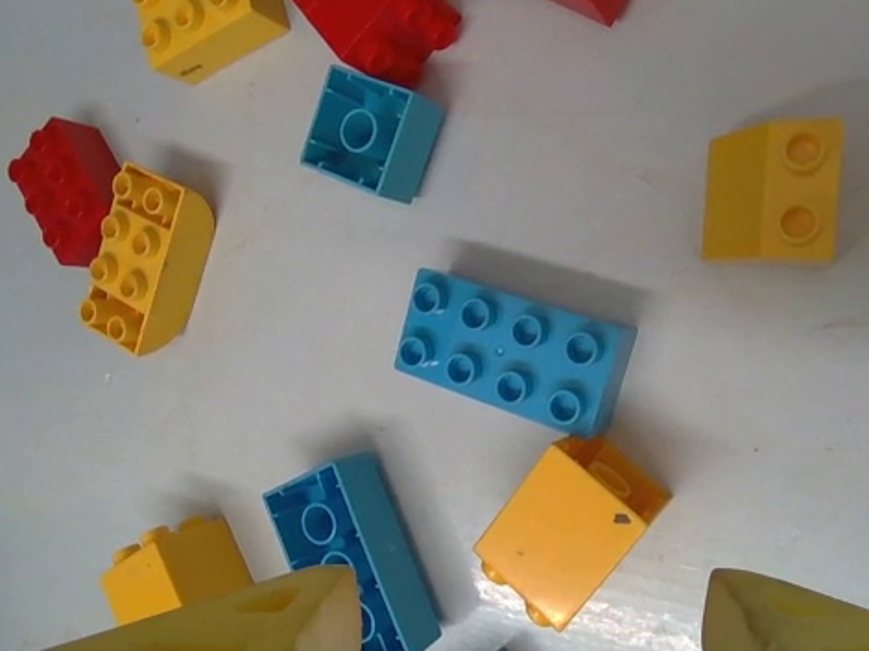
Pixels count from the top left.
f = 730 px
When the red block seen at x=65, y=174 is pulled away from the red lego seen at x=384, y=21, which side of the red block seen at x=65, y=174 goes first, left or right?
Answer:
left
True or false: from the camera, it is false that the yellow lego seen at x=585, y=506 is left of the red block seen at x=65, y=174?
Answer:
true
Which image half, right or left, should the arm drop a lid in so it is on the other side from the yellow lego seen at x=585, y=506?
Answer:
left
